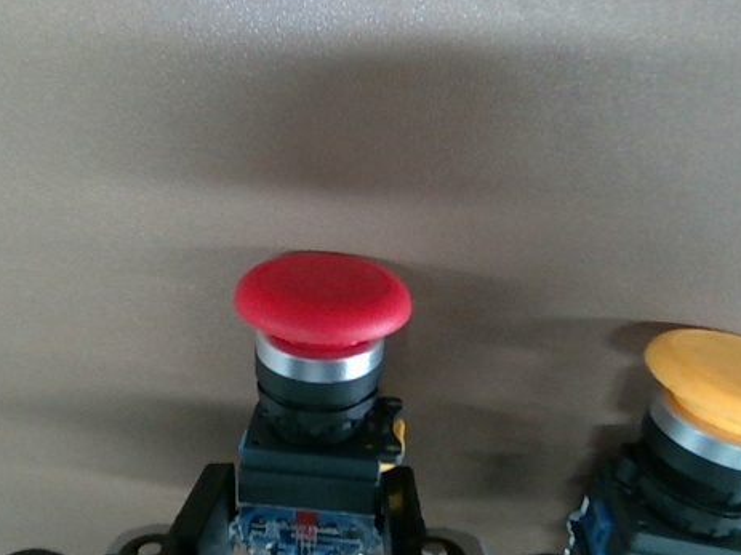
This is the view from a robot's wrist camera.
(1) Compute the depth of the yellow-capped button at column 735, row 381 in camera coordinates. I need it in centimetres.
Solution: 13.7
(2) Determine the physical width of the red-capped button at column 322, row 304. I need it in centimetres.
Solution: 3.9
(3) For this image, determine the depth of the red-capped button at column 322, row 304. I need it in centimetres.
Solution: 13.7
